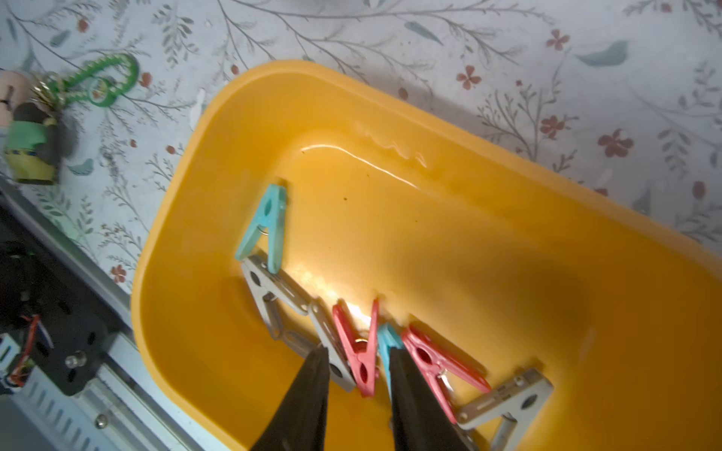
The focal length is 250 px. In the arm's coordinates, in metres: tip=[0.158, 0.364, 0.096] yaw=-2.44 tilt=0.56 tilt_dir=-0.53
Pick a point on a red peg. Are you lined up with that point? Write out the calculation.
Red peg: pixel (432, 359)
Going straight down, the gripper lands at: (382, 311)
Offset right in the image: about 0.031 m
Offset up in the image: about -0.024 m
Image right, in the arm's axes = (cos(yaw), sin(yaw)) = (cos(-2.44), sin(-2.44)) = (-0.764, -0.645)
Image up, in the arm's axes = (-sin(yaw), cos(yaw)) = (0.645, -0.764)
Move = offset right * image right + offset up * image up = 0.031 * (-0.764, -0.645) + (-0.024) * (0.645, -0.764) = (-0.039, -0.002) m
New position = tip + move = (0.158, 0.364) + (-0.039, -0.002) = (0.119, 0.362) m
Distance to move = sqrt((-0.039)^2 + (-0.002)^2) = 0.039 m
Lined up (within 0.02 m)? 0.039 >= 0.02, so no
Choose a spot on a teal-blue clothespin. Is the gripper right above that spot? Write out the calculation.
Teal-blue clothespin: pixel (269, 218)
Going straight down, the gripper lands at: (382, 311)
Offset right in the image: about -0.074 m
Offset up in the image: about 0.057 m
Image right, in the arm's axes = (cos(yaw), sin(yaw)) = (cos(-2.44), sin(-2.44)) = (-0.764, -0.645)
Image up, in the arm's axes = (-sin(yaw), cos(yaw)) = (0.645, -0.764)
Move = offset right * image right + offset up * image up = -0.074 * (-0.764, -0.645) + 0.057 * (0.645, -0.764) = (0.093, 0.004) m
New position = tip + move = (0.158, 0.364) + (0.093, 0.004) = (0.251, 0.368) m
Distance to move = sqrt(0.093^2 + 0.004^2) = 0.093 m
Lined up (within 0.02 m)? 0.093 >= 0.02, so no
